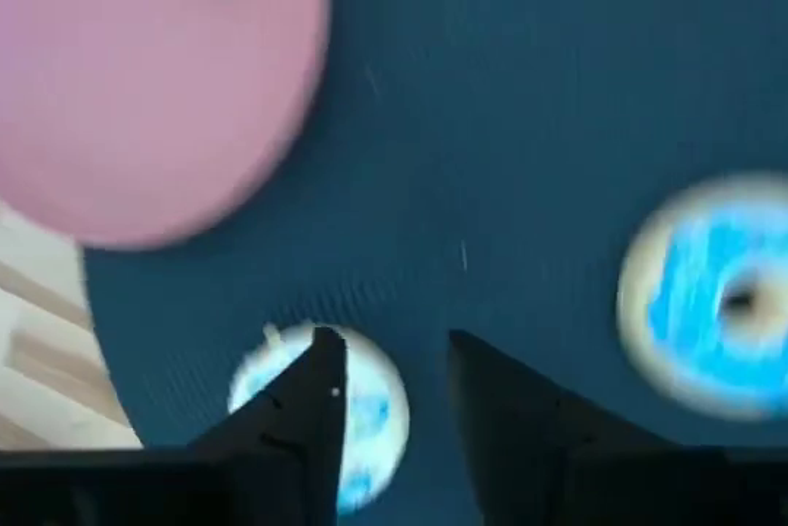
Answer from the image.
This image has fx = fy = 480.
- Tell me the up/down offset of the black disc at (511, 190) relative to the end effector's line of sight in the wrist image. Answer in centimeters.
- 1.4 centimetres up
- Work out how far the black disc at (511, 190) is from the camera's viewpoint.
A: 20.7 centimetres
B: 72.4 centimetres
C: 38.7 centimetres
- A
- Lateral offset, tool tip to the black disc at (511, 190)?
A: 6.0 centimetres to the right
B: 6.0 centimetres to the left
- A
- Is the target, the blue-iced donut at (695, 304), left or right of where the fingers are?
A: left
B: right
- B
